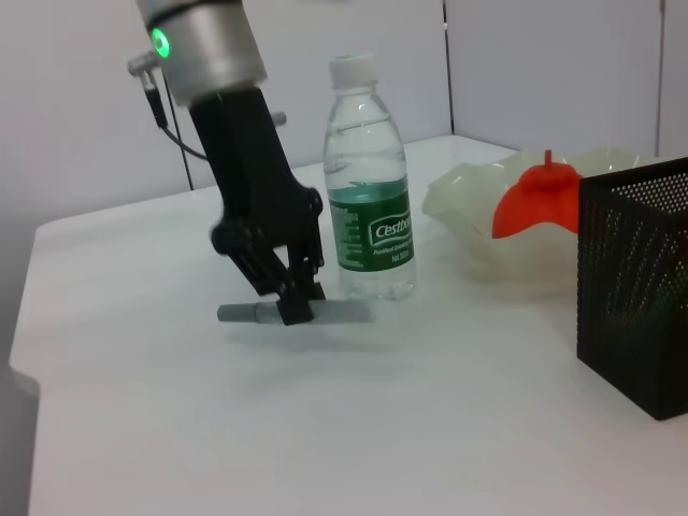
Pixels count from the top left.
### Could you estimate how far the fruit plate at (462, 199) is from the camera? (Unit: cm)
57.5 cm from the camera.

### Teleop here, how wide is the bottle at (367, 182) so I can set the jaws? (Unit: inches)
2.3 in

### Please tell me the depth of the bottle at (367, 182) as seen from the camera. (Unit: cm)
About 45.4 cm.

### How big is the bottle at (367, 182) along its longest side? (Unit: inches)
Around 6.8 in long.

